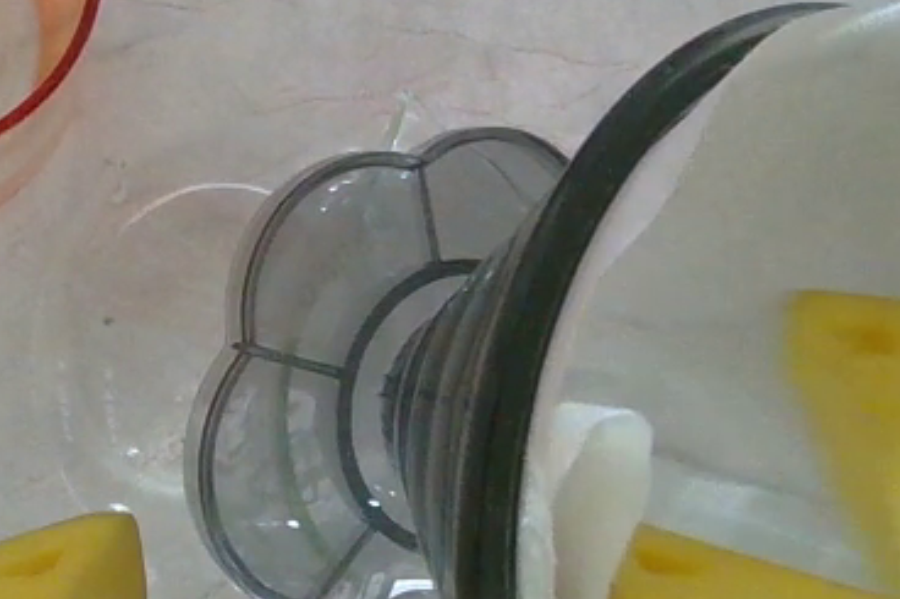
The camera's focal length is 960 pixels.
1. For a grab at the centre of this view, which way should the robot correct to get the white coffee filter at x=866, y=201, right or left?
right
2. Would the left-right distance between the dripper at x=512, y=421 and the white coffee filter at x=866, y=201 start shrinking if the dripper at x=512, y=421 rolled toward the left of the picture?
no
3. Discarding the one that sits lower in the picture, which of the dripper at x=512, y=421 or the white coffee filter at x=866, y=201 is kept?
the white coffee filter
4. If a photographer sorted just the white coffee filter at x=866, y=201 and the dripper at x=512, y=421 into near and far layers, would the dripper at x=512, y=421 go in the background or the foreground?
the foreground
